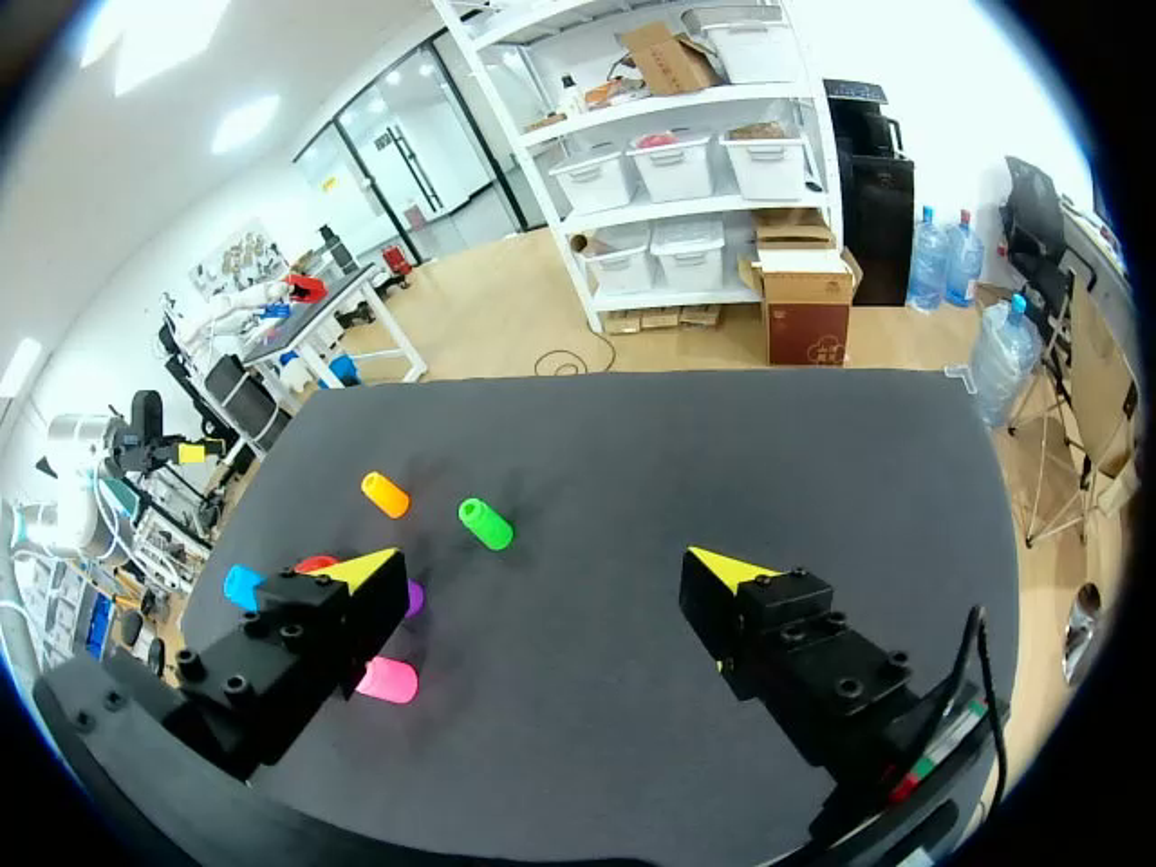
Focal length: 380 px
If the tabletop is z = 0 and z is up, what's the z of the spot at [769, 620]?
Around 7.9in
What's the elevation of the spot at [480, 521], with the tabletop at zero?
Around 1.8in
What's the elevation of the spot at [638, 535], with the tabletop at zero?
Around 0.0in
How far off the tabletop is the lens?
Around 11.2in
